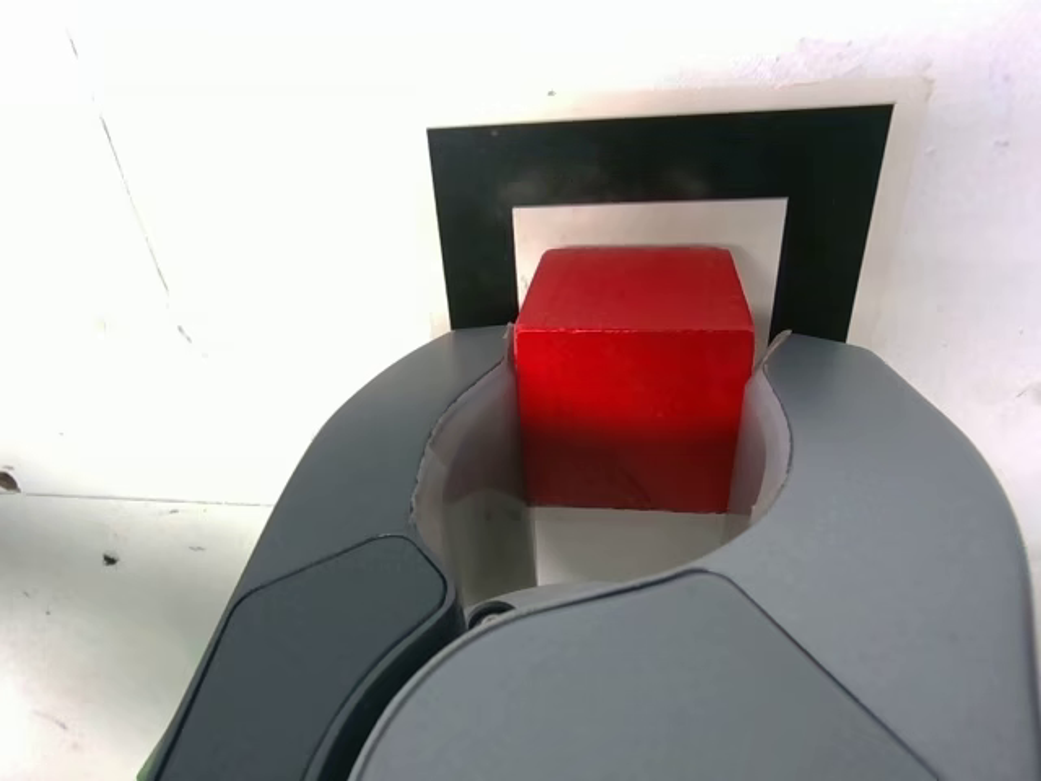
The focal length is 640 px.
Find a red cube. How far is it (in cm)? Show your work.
Location: (635, 337)
Edges: (518, 379), (747, 379)
Size in the image = 747 - 518 = 229 px
Actual size: about 3.9 cm
Distance from the camera = focal length * actual size / size in the image = 640 * 3.9 / 229 = 10.9 cm
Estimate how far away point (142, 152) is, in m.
0.153
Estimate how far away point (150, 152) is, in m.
0.152
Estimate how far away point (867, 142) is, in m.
0.131
